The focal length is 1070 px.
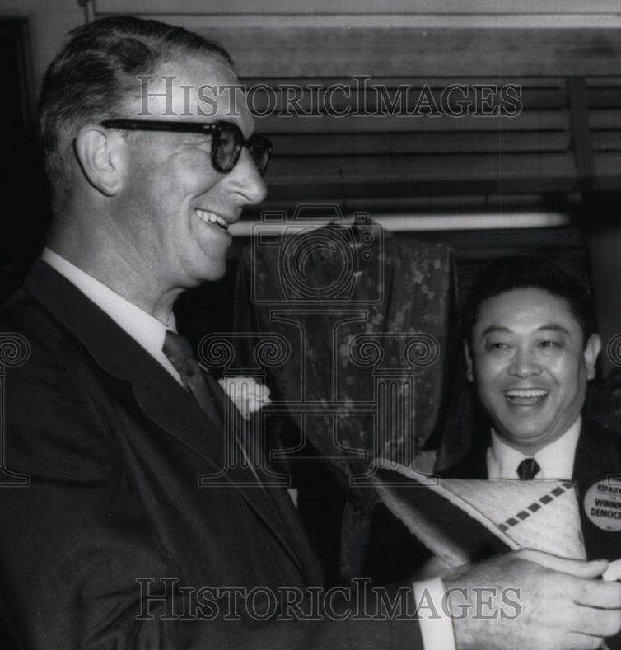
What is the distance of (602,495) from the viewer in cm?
259

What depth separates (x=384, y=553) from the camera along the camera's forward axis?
254cm

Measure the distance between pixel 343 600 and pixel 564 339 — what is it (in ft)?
2.70

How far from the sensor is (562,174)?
2704 millimetres

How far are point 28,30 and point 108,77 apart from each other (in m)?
0.32

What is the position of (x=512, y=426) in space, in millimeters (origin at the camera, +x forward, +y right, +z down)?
(2598, 491, 246)

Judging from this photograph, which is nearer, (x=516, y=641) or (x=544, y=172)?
(x=516, y=641)

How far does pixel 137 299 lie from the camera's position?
2.44 meters

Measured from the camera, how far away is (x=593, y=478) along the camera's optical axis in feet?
8.52

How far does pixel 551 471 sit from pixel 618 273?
1.70 ft

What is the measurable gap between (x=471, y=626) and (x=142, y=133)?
4.32 feet

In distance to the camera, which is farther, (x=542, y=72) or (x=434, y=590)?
(x=542, y=72)

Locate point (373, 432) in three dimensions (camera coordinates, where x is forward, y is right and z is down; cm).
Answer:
(260, 15, 26)

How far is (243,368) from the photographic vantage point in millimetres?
2618

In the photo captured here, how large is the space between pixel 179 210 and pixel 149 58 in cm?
36

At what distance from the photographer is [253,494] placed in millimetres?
2405

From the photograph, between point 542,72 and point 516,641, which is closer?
point 516,641

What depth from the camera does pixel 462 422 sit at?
2601mm

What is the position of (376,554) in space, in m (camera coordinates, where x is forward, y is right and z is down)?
(2.55, 0.16, 0.55)

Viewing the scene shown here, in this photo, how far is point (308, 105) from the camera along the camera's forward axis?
2.69m

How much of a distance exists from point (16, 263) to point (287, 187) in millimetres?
682
